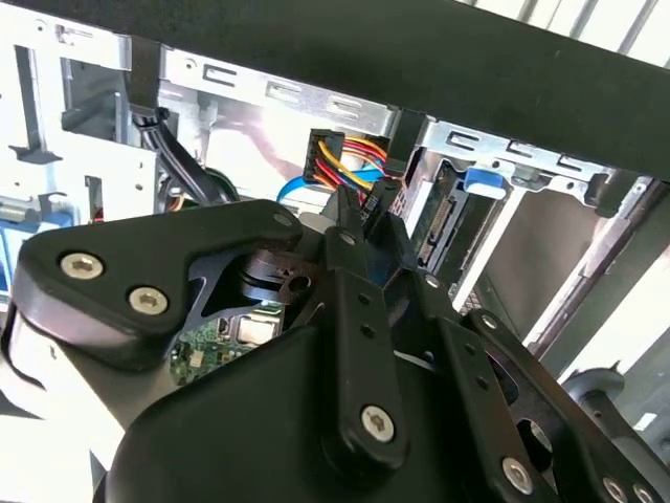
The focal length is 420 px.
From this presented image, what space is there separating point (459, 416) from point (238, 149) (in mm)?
293

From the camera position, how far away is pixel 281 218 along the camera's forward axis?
0.387 ft

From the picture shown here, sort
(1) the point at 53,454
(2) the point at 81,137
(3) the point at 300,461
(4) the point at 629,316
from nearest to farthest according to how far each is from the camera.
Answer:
(3) the point at 300,461 < (2) the point at 81,137 < (1) the point at 53,454 < (4) the point at 629,316

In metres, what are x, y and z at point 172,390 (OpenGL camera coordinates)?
(-0.028, -0.024, -0.071)

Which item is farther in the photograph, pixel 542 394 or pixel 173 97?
pixel 173 97

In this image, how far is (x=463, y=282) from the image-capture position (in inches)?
8.26

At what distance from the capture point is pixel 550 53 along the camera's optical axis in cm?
13.5

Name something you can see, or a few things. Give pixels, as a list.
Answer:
- red-and-yellow cable plug (324, 150)

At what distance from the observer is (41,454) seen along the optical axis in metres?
0.282

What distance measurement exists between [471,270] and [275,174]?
0.194m

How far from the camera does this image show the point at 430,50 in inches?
5.31

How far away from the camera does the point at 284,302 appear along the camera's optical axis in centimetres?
12.0

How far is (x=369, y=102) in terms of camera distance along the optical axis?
147mm

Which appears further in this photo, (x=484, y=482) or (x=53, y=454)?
(x=53, y=454)

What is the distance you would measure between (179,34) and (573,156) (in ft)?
0.479

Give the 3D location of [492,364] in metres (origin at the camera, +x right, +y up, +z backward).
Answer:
(0.043, -0.031, -0.112)

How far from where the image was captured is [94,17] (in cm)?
12.7

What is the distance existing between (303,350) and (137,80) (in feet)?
0.382
